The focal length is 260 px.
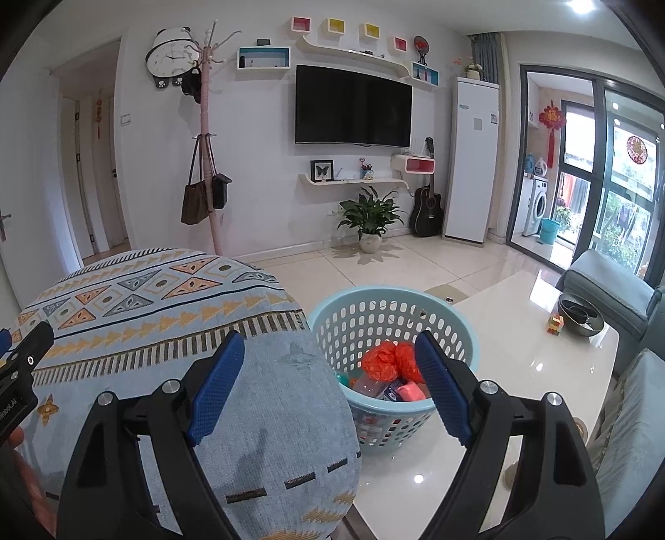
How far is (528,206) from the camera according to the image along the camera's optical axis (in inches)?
97.56

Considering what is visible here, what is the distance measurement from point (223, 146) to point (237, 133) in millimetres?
127

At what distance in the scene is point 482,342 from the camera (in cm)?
63.8

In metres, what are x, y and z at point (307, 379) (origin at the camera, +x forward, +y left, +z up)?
(0.199, 0.020, -0.090)

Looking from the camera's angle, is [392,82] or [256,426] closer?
[256,426]

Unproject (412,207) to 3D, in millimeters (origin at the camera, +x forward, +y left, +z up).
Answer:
(2422, -802, 635)

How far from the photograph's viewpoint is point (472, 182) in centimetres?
211.0

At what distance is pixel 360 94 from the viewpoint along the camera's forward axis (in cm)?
165.7

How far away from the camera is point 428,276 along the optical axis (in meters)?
1.813

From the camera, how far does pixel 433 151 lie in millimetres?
2224

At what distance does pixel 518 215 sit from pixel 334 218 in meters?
2.221

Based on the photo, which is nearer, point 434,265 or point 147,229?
point 147,229

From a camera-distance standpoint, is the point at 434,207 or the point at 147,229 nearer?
the point at 147,229

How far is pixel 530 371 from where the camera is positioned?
51.3cm

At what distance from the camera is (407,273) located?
6.057ft

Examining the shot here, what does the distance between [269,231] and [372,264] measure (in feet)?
2.741

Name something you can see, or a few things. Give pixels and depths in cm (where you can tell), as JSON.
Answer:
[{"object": "coat stand", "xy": [206, 165], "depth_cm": 131.9}, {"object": "white glossy table", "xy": [519, 344], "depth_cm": 61.1}, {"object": "patterned cushion", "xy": [166, 315], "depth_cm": 24.9}, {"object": "light blue perforated basket", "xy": [390, 312], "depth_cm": 47.7}, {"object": "small coloured cube", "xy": [556, 324]}, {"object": "dark bowl", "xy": [580, 317]}]

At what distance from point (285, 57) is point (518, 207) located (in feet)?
8.917
